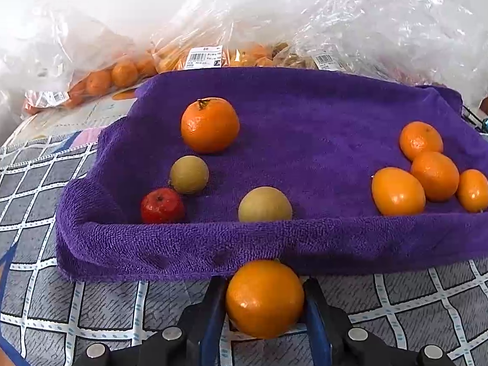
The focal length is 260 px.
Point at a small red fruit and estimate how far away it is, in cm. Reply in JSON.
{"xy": [163, 206], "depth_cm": 12.7}
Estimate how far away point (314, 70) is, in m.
0.24
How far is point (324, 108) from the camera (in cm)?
24.0
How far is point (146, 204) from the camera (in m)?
0.13
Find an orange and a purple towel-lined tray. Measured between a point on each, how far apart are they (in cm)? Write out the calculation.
Orange: pixel (265, 293), depth ≈ 9.6 cm
Purple towel-lined tray: pixel (316, 134), depth ≈ 20.6 cm
Offset across the image ≈ 10.9 cm
Depth offset = 20.6 − 9.6 = 11.0 cm
Distance = √(offset across the image² + depth offset²) = √(10.9² + 11.0²) = 15.5 cm
